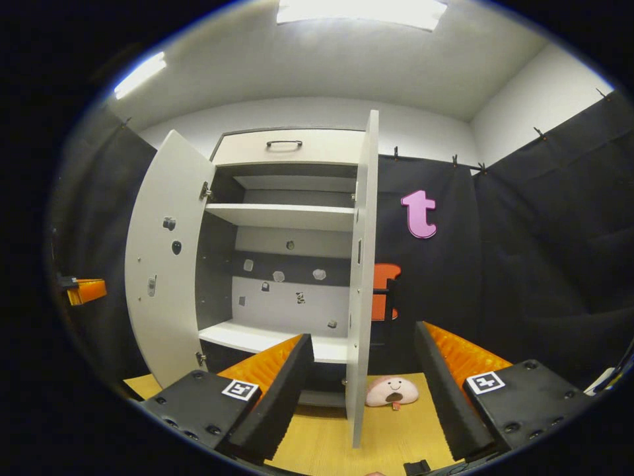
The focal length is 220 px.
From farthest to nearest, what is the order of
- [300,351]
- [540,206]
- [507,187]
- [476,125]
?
[476,125] > [507,187] > [540,206] > [300,351]

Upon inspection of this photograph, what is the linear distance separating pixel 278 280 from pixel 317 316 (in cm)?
21.7

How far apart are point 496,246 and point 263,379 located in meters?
1.157

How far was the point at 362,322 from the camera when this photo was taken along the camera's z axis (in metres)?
0.255

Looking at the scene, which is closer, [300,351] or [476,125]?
[300,351]

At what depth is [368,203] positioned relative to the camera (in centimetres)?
28.6

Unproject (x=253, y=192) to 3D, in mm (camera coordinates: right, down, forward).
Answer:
(-279, -219, 863)

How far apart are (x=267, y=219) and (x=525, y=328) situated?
3.792ft

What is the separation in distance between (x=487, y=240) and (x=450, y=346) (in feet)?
3.639

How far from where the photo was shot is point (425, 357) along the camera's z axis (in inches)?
3.79

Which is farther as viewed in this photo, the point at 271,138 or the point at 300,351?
the point at 271,138

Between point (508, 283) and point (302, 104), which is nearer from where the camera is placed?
point (508, 283)

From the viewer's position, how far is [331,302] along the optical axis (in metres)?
0.771

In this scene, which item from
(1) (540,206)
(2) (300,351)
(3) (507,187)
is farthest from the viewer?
(3) (507,187)

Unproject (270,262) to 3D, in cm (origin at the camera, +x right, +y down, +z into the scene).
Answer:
(-18.7, 10.9, 82.1)

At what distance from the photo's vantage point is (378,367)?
2.572 ft

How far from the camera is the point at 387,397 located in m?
0.512

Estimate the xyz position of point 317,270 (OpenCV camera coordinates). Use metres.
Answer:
(-0.001, 0.141, 0.800)

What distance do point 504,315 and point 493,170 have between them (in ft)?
3.124

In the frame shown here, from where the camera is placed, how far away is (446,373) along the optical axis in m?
0.066

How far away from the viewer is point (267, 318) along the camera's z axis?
0.777 m

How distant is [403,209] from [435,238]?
0.227 meters

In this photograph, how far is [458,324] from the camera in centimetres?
77.1
